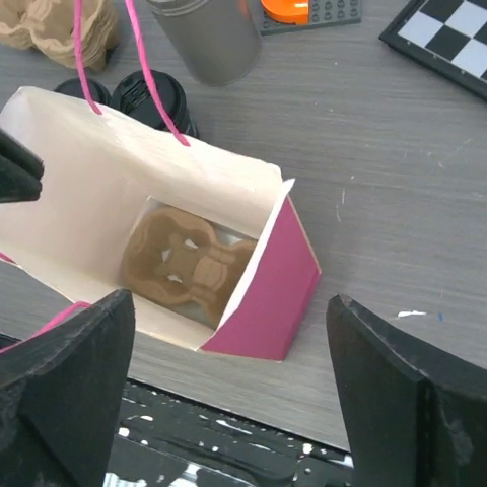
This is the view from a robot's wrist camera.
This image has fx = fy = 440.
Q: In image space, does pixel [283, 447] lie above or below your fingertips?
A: below
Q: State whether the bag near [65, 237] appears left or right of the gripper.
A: left
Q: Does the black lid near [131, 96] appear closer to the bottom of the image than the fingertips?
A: no
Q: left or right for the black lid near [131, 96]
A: left
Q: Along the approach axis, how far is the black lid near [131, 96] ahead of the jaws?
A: 364 millimeters
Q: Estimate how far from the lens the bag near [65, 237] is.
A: 417 millimeters
